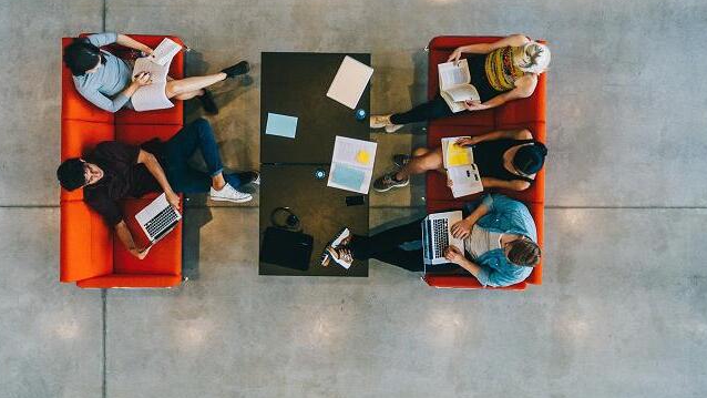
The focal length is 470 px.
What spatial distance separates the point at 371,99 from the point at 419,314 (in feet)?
5.88

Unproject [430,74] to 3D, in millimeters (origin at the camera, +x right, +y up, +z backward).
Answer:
(576, 928, -3512)

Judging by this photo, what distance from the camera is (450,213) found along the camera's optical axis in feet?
10.9

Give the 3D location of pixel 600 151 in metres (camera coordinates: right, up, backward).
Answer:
(2.01, 0.39, -3.85)

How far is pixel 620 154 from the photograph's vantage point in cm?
385

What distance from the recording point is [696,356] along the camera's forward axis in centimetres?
385

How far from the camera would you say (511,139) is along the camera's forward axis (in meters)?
3.07

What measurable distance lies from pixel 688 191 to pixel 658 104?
2.46ft

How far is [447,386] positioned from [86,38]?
3.61 m

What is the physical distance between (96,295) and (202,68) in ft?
6.62

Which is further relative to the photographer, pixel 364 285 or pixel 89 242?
pixel 364 285

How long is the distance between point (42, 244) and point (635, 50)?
16.6 feet

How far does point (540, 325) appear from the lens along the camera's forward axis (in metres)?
3.82

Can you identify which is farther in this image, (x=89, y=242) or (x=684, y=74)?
(x=684, y=74)

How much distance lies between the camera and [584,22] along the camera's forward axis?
12.6 feet

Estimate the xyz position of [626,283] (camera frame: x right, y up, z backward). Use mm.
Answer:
(2221, -685, -3838)

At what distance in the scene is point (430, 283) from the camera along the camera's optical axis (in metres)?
3.38

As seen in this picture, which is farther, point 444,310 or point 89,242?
point 444,310

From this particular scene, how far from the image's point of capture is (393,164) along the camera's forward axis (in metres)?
3.83

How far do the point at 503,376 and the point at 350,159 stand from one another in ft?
7.13

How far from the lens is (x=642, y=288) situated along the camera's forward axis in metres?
3.84
